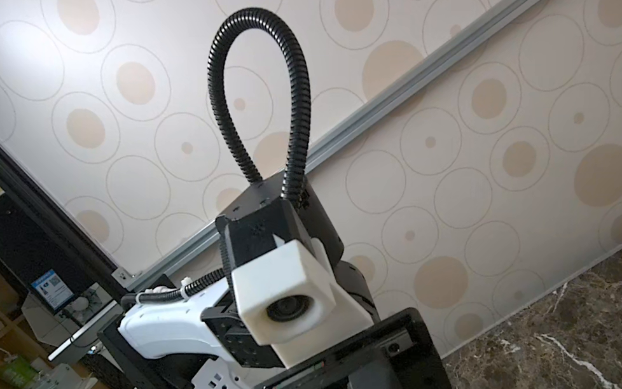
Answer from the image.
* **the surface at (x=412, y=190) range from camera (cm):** 74
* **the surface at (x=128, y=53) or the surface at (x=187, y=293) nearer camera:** surface at (x=187, y=293)
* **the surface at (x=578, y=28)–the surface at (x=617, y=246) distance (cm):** 37
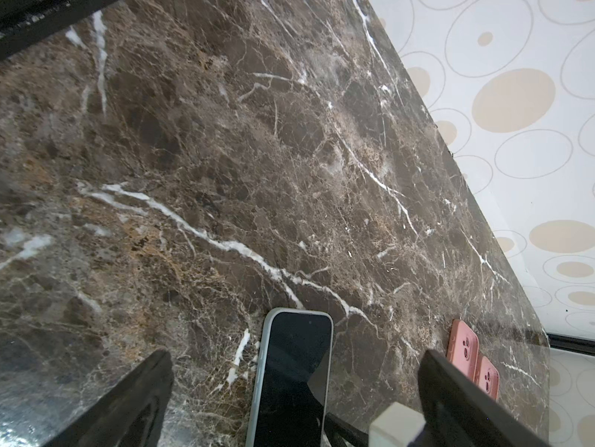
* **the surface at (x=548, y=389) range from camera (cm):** 68
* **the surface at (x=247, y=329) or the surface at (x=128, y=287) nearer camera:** surface at (x=128, y=287)
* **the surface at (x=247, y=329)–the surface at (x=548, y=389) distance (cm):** 92
